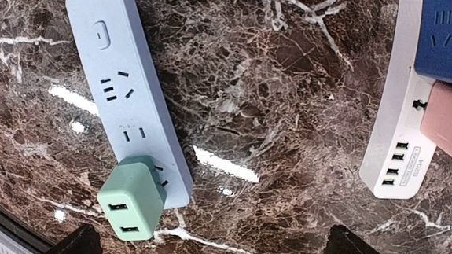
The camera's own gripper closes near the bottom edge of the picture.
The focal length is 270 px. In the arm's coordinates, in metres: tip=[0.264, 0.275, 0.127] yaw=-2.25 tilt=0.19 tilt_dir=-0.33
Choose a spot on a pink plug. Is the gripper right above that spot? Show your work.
Pink plug: at (446, 123)
Spot straight below the gripper: (224, 135)
Gap right in the image ≈ 0.148 m
Gap up in the image ≈ 0.030 m
Image right, in the arm's axes = (cos(yaw), sin(yaw)) = (cos(-2.25), sin(-2.25)) = (-0.628, -0.778)
Image up, in the arm's axes = (-sin(yaw), cos(yaw)) = (0.778, -0.628)
Move = gap right × image right + gap up × image up = 0.148 × (-0.628, -0.778) + 0.030 × (0.778, -0.628) = (-0.070, -0.134) m
Target = tip + move = (0.264, 0.275) + (-0.070, -0.134) = (0.194, 0.141) m
Distance to move = √((-0.070)² + (-0.134)²) = 0.151 m
Lined up (within 0.02 m)? 0.151 ≥ 0.02, so no
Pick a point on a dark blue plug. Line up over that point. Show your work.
Dark blue plug: at (445, 42)
Spot straight below the gripper: (224, 135)
Gap right in the image ≈ 0.129 m
Gap up in the image ≈ 0.080 m
Image right, in the arm's axes = (cos(yaw), sin(yaw)) = (cos(-2.25), sin(-2.25)) = (-0.628, -0.778)
Image up, in the arm's axes = (-sin(yaw), cos(yaw)) = (0.778, -0.628)
Move = gap right × image right + gap up × image up = 0.129 × (-0.628, -0.778) + 0.080 × (0.778, -0.628) = (-0.019, -0.151) m
Target = tip + move = (0.264, 0.275) + (-0.019, -0.151) = (0.245, 0.124) m
Distance to move = √((-0.019)² + (-0.151)²) = 0.152 m
Already lined up (within 0.02 m)? 0.152 ≥ 0.02, so no
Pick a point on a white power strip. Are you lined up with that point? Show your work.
White power strip: at (109, 38)
Spot straight below the gripper: (224, 135)
Gap right in the image ≈ -0.072 m
Gap up in the image ≈ 0.075 m
Image right, in the arm's axes = (cos(yaw), sin(yaw)) = (cos(-2.25), sin(-2.25)) = (-0.628, -0.778)
Image up, in the arm's axes = (-sin(yaw), cos(yaw)) = (0.778, -0.628)
Move = gap right × image right + gap up × image up = -0.072 × (-0.628, -0.778) + 0.075 × (0.778, -0.628) = (0.104, 0.009) m
Target = tip + move = (0.264, 0.275) + (0.104, 0.009) = (0.368, 0.284) m
Distance to move = √(0.104² + 0.009²) = 0.104 m
Lined up (within 0.02 m)? 0.104 ≥ 0.02, so no
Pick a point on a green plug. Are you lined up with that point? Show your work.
Green plug: at (130, 197)
Spot straight below the gripper: (224, 135)
Gap right in the image ≈ -0.050 m
Gap up in the image ≈ -0.012 m
Image right, in the arm's axes = (cos(yaw), sin(yaw)) = (cos(-2.25), sin(-2.25)) = (-0.628, -0.778)
Image up, in the arm's axes = (-sin(yaw), cos(yaw)) = (0.778, -0.628)
Move = gap right × image right + gap up × image up = -0.050 × (-0.628, -0.778) + (-0.012) × (0.778, -0.628) = (0.022, 0.046) m
Target = tip + move = (0.264, 0.275) + (0.022, 0.046) = (0.286, 0.321) m
Distance to move = √(0.022² + 0.046²) = 0.051 m
Lined up (within 0.02 m)? 0.051 ≥ 0.02, so no
